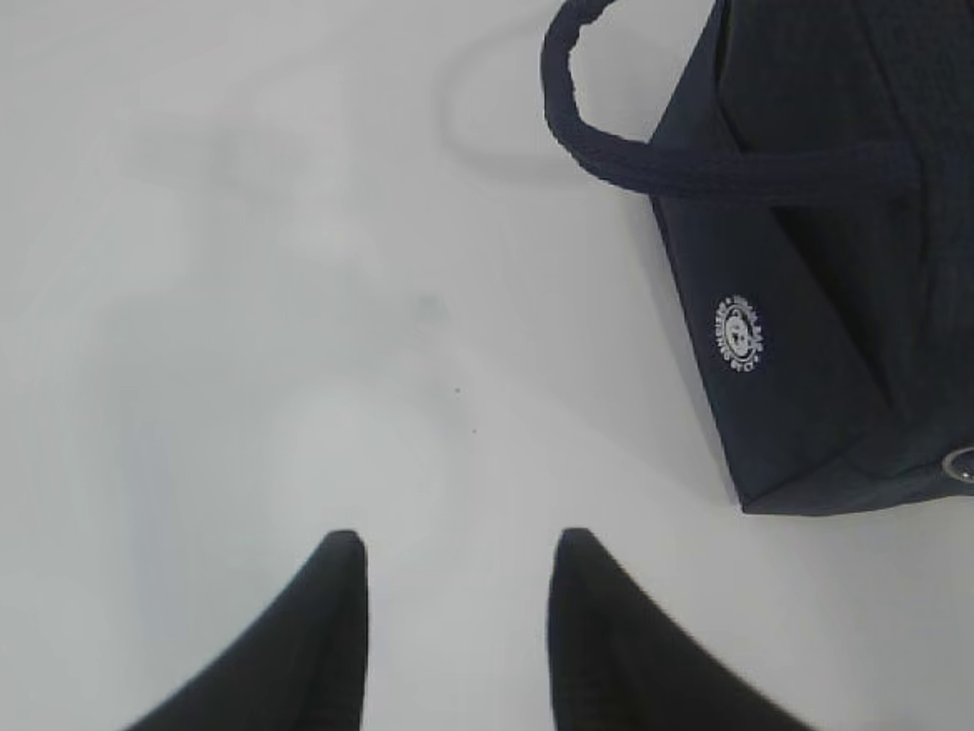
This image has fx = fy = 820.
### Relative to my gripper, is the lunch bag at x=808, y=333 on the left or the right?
Right.

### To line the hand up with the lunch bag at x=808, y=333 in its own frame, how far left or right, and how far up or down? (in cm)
Right by 13.6 centimeters; down by 2.6 centimeters.

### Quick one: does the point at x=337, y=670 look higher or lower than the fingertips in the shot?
Lower.

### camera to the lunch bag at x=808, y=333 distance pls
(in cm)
31.3 centimeters.

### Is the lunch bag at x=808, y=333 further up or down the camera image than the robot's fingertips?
Up.

